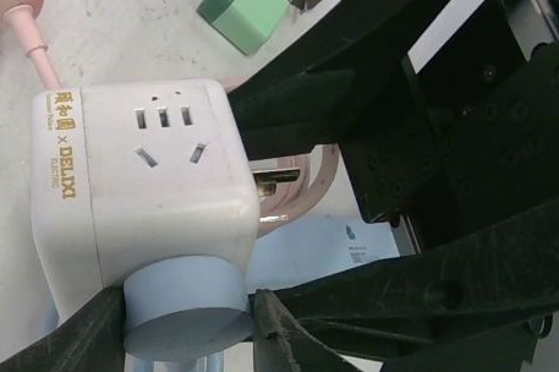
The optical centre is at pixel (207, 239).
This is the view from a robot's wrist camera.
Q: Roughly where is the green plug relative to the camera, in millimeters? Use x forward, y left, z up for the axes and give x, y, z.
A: (321, -22, 142)
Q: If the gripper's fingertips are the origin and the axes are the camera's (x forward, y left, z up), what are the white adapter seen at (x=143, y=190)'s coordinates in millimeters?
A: (-17, 11, 29)
